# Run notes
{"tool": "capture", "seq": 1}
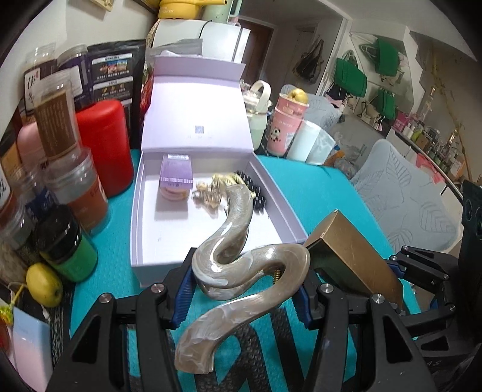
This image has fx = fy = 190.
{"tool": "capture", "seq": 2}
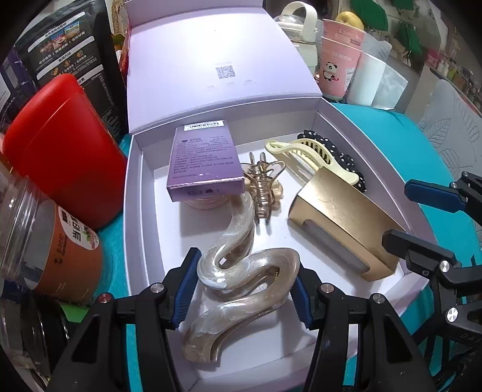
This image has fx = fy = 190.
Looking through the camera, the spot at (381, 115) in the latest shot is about 264 mm away.
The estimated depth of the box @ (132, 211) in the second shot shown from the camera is 117 mm.
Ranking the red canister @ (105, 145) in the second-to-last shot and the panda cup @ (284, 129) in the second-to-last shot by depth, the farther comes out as the panda cup.
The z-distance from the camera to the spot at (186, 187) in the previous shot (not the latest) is 263 mm.
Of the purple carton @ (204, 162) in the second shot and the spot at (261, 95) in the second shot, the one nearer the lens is the purple carton @ (204, 162) in the second shot.
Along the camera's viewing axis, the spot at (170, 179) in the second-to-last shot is 247 mm out.
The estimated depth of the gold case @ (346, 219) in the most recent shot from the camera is 118 mm.
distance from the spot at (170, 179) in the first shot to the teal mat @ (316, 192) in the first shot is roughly 334 mm
